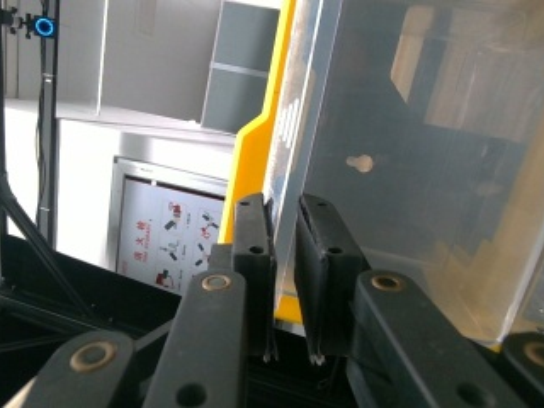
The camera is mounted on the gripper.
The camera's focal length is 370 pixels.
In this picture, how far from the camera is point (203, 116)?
173.0 centimetres
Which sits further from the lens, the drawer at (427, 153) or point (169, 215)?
point (169, 215)
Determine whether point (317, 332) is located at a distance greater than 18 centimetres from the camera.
no
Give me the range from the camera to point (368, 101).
11.2 centimetres
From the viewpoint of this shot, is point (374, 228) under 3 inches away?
no
